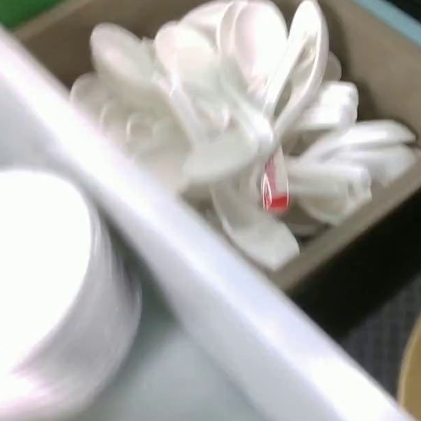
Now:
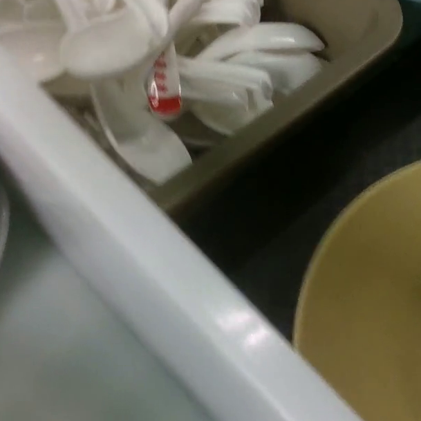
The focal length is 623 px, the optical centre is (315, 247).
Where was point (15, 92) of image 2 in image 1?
[156, 199]
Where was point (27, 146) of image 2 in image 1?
[166, 244]
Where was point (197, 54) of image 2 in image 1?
[301, 153]
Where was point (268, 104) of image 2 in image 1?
[367, 194]
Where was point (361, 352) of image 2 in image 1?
out of view
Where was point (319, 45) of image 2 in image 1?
[411, 138]
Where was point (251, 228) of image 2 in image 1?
[354, 306]
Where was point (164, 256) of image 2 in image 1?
[280, 334]
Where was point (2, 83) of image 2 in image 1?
[145, 193]
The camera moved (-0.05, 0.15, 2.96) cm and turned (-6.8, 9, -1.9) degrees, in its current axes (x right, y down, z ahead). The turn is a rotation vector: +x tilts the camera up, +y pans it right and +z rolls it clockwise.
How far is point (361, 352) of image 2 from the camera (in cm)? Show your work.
Same point in image 1: out of view, so can't triangulate
Estimated depth ≈ 32.6 cm
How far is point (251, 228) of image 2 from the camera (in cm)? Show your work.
Same point in image 1: (354, 306)
Lens distortion: small
Without the rotation = (354, 306) rotated by (6.8, -9, 1.9) degrees = (255, 231)
Parallax in x = 255 - 251 = 4 px, too small to triangulate
Estimated depth ≈ 40.2 cm
